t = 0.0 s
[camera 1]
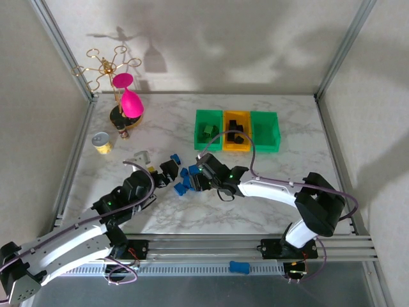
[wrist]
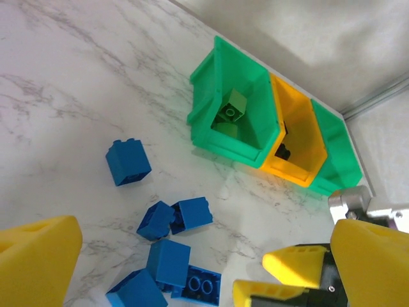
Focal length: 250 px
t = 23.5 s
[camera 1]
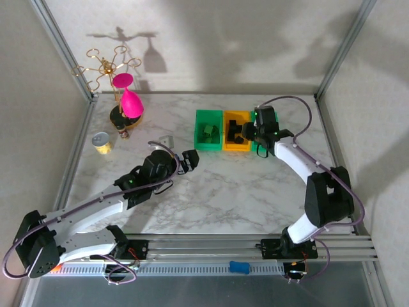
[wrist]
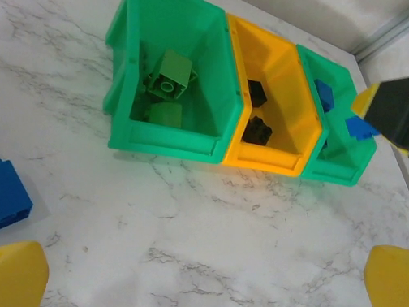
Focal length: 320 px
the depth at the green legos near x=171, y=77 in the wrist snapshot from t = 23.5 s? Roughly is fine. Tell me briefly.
The depth is 0.31 m.
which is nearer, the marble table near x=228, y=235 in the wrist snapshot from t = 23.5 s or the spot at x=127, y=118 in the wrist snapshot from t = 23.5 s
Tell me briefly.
The spot at x=127, y=118 in the wrist snapshot from t = 23.5 s sits closer.
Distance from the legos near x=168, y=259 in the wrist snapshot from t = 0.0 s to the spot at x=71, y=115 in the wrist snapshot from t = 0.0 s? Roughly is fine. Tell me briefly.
Somewhere around 0.19 m.
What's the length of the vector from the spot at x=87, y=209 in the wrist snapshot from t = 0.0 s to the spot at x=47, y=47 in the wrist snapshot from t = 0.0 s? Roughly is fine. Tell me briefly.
Approximately 0.20 m.
